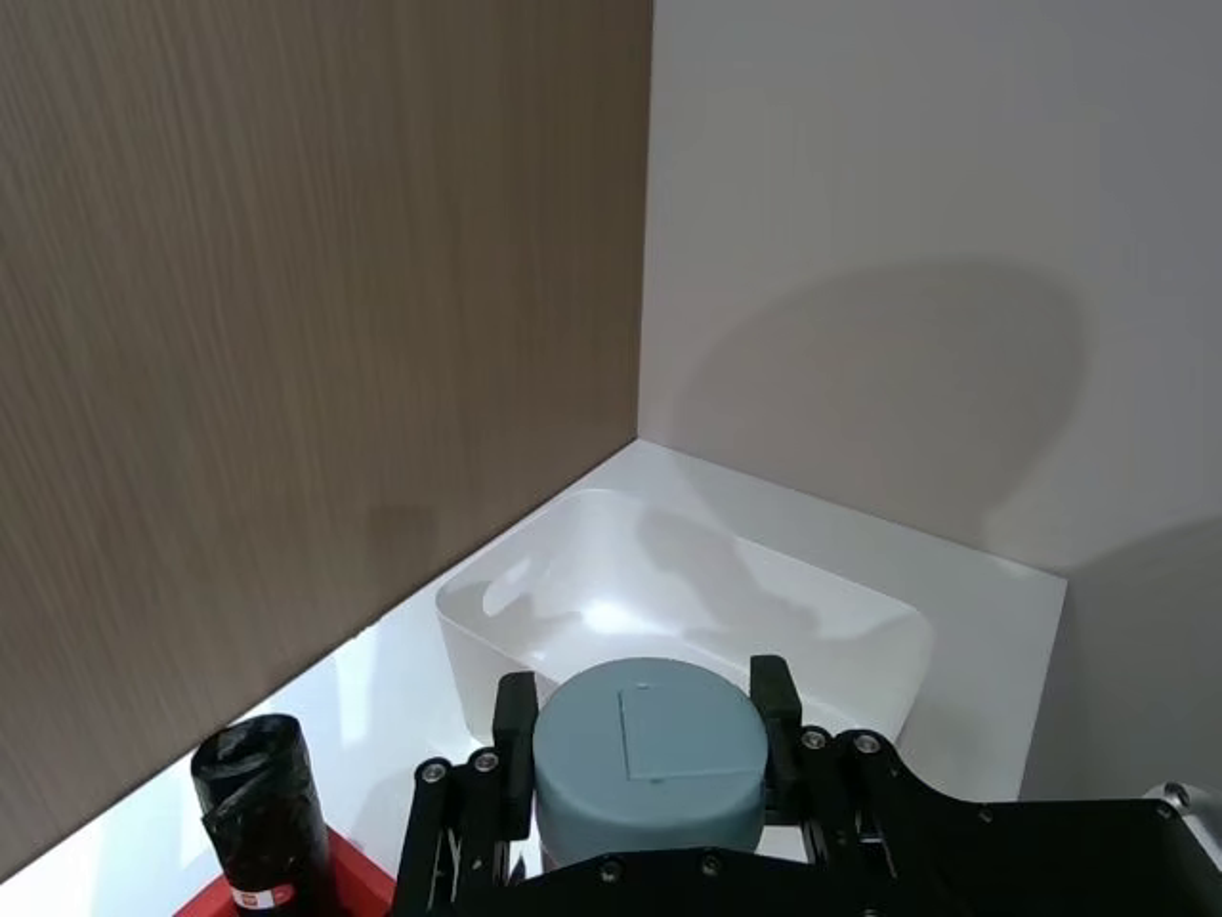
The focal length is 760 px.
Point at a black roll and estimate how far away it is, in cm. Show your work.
Position in the image: (264, 826)
Edge pixels: (210, 836), (319, 810)
Span in pixels = sqrt((319 - 210)**2 + (836 - 810)**2) = 112 px
True span ~ 5.1 cm
Depth = focal length * true span / span in pixels = 760 * 5.1 / 112 = 34.6 cm
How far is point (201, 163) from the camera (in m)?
0.424
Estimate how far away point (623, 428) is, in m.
0.917
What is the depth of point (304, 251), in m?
0.495
